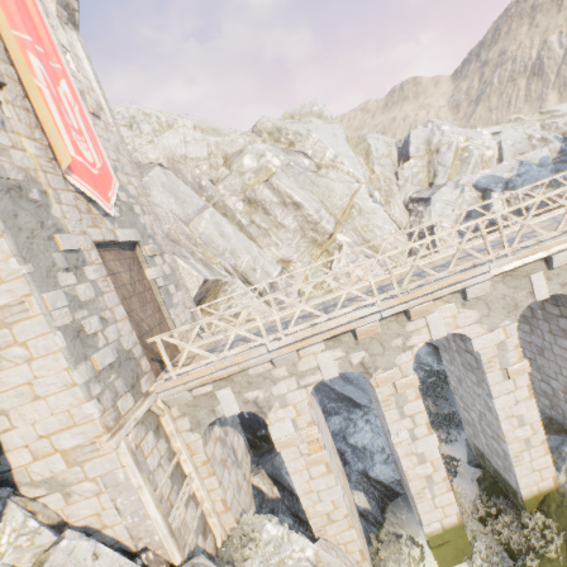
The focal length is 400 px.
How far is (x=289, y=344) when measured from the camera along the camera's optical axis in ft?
34.0

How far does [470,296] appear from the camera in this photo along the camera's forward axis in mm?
10083

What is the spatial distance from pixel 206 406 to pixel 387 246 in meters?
20.0

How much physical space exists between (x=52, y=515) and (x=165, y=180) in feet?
56.4

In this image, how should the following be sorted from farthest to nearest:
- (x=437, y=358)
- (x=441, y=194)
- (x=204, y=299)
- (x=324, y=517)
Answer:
1. (x=441, y=194)
2. (x=437, y=358)
3. (x=204, y=299)
4. (x=324, y=517)

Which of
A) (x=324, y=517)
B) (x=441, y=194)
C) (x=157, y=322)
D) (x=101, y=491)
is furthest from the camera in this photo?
(x=441, y=194)

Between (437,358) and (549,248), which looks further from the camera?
(437,358)

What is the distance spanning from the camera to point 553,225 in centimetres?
1177

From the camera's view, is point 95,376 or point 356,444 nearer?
point 95,376

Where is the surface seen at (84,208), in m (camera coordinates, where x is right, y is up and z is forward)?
(-5.06, 1.92, 11.11)

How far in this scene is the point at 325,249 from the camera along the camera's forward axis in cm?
2600

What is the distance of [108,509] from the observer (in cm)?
846

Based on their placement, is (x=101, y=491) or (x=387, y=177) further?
(x=387, y=177)

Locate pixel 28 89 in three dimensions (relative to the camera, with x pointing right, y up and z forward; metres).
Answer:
(-5.86, 4.50, 10.30)

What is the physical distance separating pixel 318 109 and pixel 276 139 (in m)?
5.58

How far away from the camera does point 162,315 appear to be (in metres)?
14.0

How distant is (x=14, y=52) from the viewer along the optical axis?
10237 mm

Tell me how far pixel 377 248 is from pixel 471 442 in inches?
601

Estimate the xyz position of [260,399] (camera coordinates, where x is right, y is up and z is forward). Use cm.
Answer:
(-57, -308, 1072)

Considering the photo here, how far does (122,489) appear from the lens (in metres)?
8.39

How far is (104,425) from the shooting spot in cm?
829

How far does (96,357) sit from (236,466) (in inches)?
252

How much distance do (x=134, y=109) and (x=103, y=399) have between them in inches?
963
